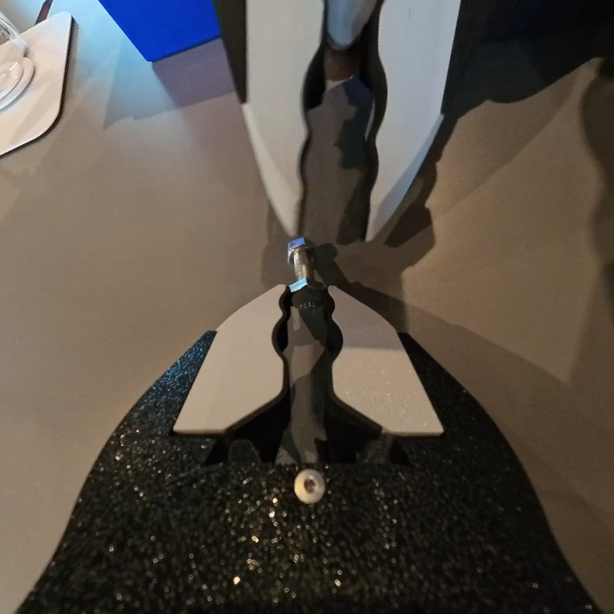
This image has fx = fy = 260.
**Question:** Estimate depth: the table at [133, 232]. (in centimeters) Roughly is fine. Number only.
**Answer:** 20

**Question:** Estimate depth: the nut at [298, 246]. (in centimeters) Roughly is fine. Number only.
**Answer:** 14

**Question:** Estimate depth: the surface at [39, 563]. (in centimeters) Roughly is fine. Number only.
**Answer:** 14

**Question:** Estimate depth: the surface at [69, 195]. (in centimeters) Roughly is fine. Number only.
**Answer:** 23

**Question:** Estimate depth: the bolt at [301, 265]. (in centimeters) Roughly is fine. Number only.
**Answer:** 13

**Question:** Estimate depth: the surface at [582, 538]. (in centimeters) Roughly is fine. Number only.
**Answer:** 10

